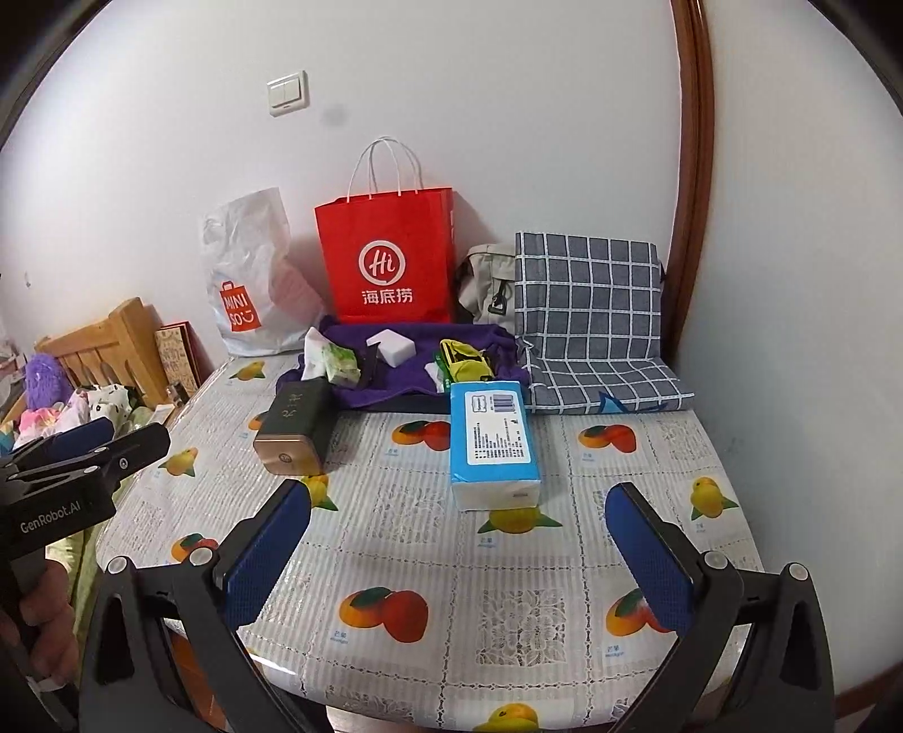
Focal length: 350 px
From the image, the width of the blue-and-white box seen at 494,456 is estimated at 8.6 centimetres.
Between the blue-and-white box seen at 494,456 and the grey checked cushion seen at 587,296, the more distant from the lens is the grey checked cushion.
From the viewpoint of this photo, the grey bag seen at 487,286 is 60.7 centimetres away.
